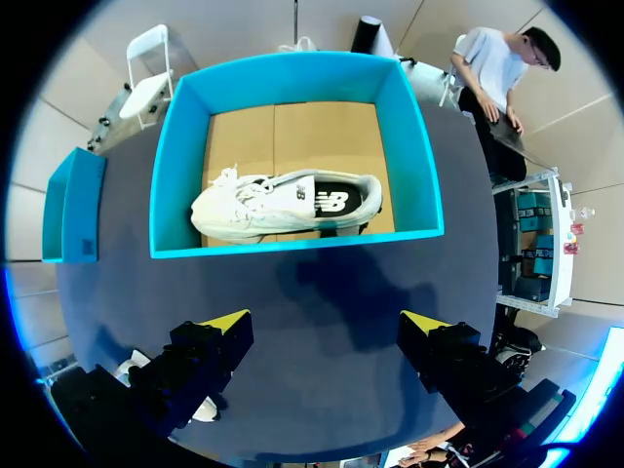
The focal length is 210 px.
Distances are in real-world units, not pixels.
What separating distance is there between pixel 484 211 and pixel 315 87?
46.7 cm

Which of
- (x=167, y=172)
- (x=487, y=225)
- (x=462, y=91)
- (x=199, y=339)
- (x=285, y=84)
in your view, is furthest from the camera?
(x=462, y=91)

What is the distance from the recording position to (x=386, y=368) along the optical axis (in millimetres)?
355

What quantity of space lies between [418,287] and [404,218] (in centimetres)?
14.5

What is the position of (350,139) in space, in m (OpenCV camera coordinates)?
(0.047, -0.190, 0.358)

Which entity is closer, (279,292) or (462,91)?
(279,292)

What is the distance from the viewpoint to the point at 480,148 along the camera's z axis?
1.312 ft

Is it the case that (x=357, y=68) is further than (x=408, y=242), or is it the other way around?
(x=408, y=242)

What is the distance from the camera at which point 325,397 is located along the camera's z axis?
34.0 centimetres

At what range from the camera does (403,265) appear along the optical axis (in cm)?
36.3

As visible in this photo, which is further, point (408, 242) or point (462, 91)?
point (462, 91)

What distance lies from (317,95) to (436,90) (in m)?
1.724

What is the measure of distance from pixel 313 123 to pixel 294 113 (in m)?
0.045

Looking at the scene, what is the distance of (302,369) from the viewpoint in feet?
1.113

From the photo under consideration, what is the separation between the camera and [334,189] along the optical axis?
29.5 cm

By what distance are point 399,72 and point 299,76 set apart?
169mm

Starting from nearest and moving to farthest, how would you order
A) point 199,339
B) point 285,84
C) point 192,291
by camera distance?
point 199,339, point 285,84, point 192,291

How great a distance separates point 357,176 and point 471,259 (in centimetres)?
33.9

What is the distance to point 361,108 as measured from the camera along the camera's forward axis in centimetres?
36.1

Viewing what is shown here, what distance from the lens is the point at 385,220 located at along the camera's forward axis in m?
0.360

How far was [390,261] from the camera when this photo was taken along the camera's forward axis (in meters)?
0.361

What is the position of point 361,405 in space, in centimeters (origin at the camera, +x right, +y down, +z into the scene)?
(7.9, 37.2, 34.6)

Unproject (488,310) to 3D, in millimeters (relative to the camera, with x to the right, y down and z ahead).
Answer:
(423, 184, 385)
